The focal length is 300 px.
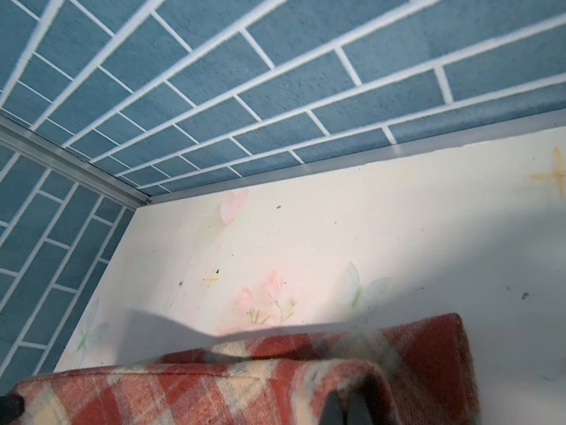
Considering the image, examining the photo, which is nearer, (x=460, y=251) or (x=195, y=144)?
(x=460, y=251)

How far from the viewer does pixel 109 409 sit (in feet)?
0.918

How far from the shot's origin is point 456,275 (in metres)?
0.170

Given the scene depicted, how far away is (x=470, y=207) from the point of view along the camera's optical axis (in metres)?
0.184

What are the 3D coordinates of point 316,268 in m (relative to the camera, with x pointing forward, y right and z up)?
(0.254, 0.031, -0.046)

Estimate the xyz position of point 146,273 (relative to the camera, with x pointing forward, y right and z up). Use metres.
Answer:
(0.473, -0.191, -0.085)

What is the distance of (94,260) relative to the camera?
61.7 centimetres

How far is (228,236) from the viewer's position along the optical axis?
0.371m

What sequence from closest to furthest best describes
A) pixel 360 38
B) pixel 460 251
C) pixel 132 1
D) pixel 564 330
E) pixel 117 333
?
1. pixel 564 330
2. pixel 460 251
3. pixel 360 38
4. pixel 132 1
5. pixel 117 333

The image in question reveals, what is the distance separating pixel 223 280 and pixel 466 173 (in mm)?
259

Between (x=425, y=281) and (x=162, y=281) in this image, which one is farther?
(x=162, y=281)

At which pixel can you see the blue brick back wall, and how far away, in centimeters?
[323,50], 22.6 centimeters

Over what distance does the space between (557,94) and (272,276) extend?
26.2 centimetres

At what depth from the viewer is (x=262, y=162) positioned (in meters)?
0.402

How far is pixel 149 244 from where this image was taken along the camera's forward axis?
1.680 feet

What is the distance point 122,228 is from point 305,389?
633 mm

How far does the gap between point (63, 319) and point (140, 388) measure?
1.350 feet

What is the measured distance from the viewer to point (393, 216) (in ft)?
0.733
